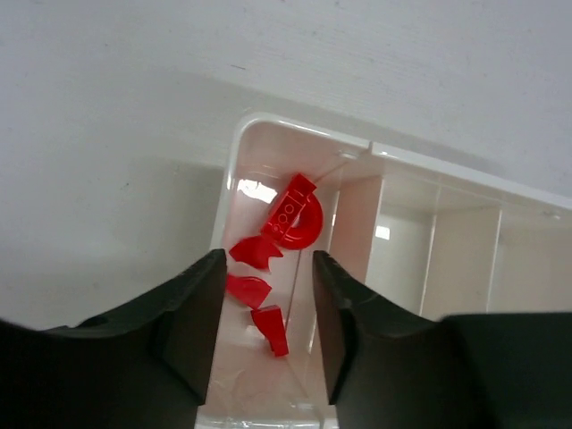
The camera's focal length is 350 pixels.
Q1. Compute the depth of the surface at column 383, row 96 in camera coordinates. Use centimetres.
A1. 28.0 cm

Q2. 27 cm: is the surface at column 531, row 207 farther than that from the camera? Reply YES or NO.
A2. NO

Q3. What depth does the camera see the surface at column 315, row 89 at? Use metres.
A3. 0.266 m

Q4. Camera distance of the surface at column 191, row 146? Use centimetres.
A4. 24.2 cm

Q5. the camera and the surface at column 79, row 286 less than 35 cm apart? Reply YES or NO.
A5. YES

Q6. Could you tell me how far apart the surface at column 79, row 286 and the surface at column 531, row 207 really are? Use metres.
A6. 0.286 m

